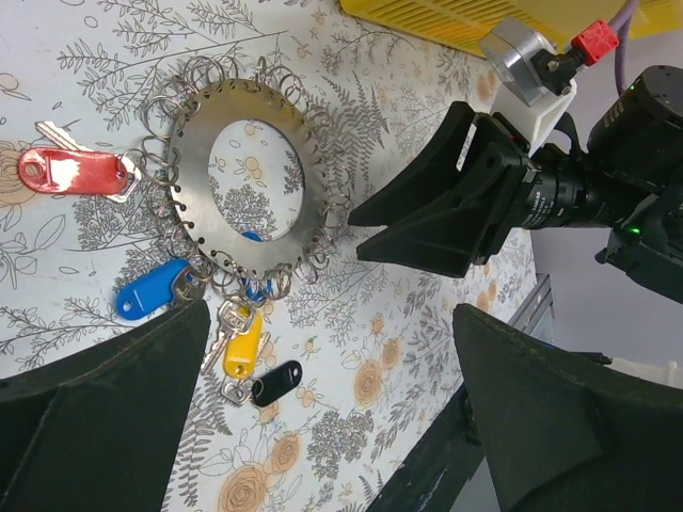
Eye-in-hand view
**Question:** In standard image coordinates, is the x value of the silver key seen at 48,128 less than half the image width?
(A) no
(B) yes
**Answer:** (B) yes

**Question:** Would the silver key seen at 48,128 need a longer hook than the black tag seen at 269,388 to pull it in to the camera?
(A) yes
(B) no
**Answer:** (B) no

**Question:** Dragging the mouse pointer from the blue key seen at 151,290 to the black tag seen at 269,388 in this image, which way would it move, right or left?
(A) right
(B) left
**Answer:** (A) right

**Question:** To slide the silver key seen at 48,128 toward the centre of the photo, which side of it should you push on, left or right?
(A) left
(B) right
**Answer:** (A) left

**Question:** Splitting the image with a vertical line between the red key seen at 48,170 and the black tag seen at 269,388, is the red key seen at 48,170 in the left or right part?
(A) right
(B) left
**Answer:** (B) left

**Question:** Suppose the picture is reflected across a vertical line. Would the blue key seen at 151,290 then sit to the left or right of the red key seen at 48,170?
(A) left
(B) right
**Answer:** (A) left

